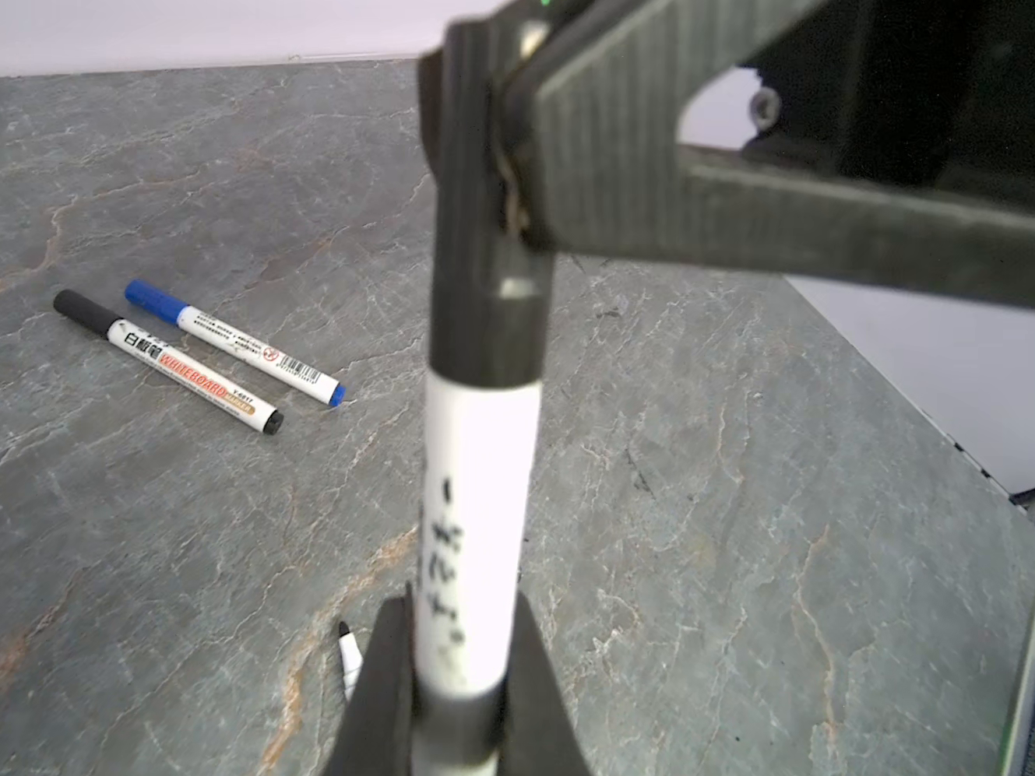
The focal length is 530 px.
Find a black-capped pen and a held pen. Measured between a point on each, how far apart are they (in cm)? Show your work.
Black-capped pen: at (167, 360), depth ≈ 28.6 cm
Held pen: at (480, 517), depth ≈ 6.0 cm
Offset across the image ≈ 15.3 cm
Depth offset = 28.6 - 6.0 = 22.6 cm
Distance = sqrt(offset across the image^2 + depth offset^2) = sqrt(15.3^2 + 22.6^2) = 27.3 cm
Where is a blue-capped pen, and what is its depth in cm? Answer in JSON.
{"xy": [240, 342], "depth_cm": 30.5}
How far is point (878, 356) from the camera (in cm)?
56.0
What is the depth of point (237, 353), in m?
0.304
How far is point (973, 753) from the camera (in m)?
0.322
